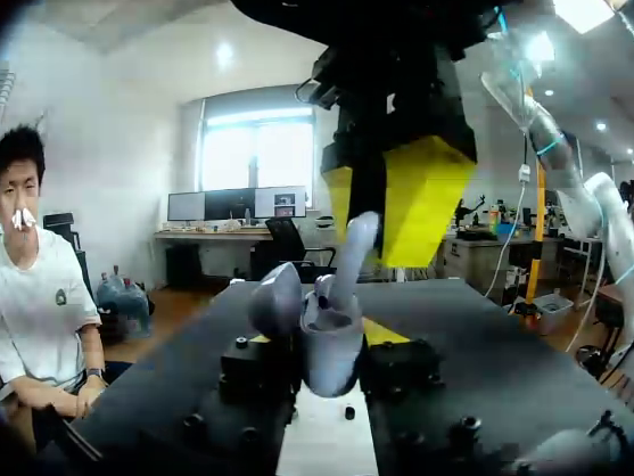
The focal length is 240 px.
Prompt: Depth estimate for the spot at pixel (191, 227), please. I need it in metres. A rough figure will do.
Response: 2.5

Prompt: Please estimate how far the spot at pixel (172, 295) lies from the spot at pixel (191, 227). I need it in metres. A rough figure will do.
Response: 0.8

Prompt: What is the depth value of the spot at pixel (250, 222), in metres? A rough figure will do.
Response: 2.6

